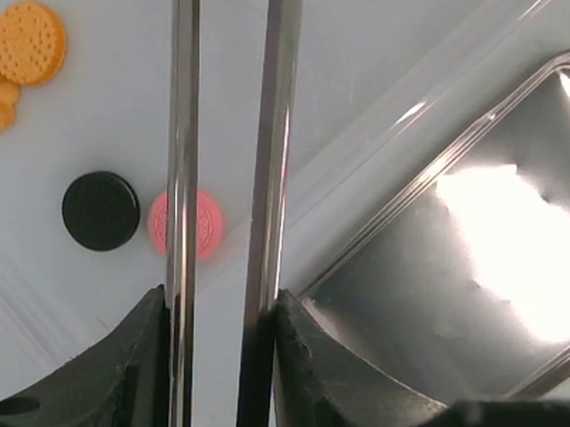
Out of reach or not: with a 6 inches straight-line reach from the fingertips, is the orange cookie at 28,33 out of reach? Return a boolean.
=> True
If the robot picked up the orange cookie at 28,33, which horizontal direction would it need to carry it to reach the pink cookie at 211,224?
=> Right
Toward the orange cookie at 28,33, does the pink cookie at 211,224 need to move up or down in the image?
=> Up
